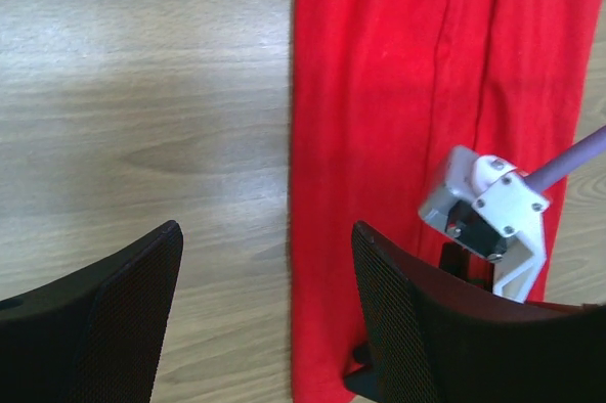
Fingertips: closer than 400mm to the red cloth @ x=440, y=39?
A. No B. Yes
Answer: B
